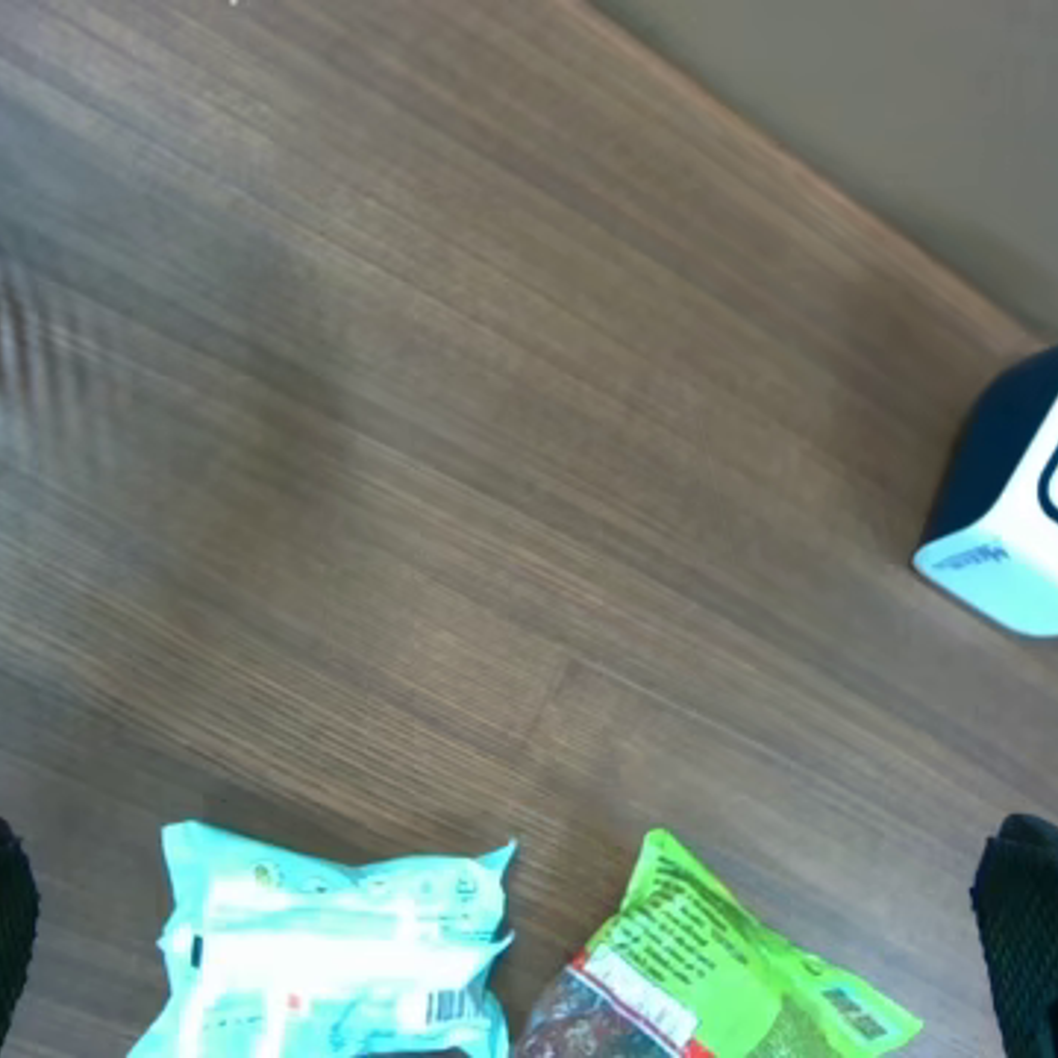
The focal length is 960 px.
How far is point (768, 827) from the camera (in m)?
0.409
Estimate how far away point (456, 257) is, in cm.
40.8
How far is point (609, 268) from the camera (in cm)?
43.1
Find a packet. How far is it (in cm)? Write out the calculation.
Pixel: (327, 956)
Edges: (163, 940), (501, 950)
Apparent size = sqrt((501 - 163)**2 + (950 - 940)**2) = 338 px
Real size ~ 11.3 cm
Distance = focal length * real size / apparent size = 960 * 11.3 / 338 = 32.1 cm
